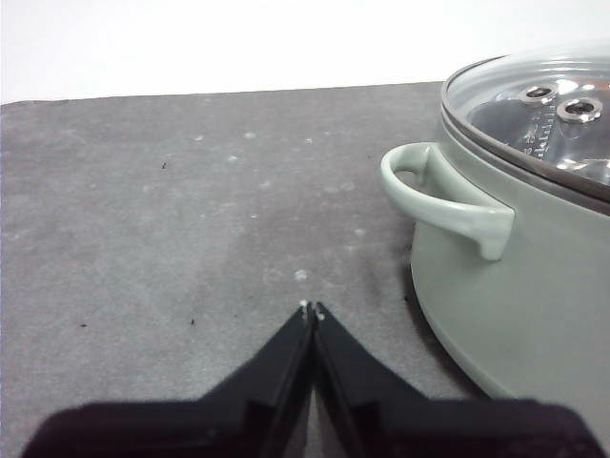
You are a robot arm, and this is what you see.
Question: What's the camera's distance to the surface at column 361, row 367?
Answer: From where the picture was taken, the surface at column 361, row 367 is about 3.5 inches away.

Question: how far between the surface at column 107, row 25 and the bare table seen at column 172, row 219
Answer: Between the surface at column 107, row 25 and the bare table seen at column 172, row 219, the distance is 17.6 inches.

Question: The surface at column 294, row 284 vs the surface at column 106, row 198, which is nearer the lens?
Answer: Comparing the surface at column 294, row 284 and the surface at column 106, row 198, the smaller distance from the camera belongs to the surface at column 294, row 284.

Question: Which lies at a shorter distance from the camera: the bare table seen at column 172, row 219 or the surface at column 107, row 25?
Answer: Of the two, the bare table seen at column 172, row 219 and the surface at column 107, row 25, the one nearest the camera is the bare table seen at column 172, row 219.

Question: Going by depth from the camera, is the surface at column 382, row 235 the nearer one relative to the surface at column 74, row 390? Answer yes or no.
Answer: No.

Question: Quick one: depth of the surface at column 293, row 27?
Answer: The surface at column 293, row 27 is at a depth of 27.4 inches.

Question: Work out how far the surface at column 106, row 198 is from the surface at column 294, row 284.
Answer: As the crow flies, the surface at column 106, row 198 to the surface at column 294, row 284 is 9.5 inches.

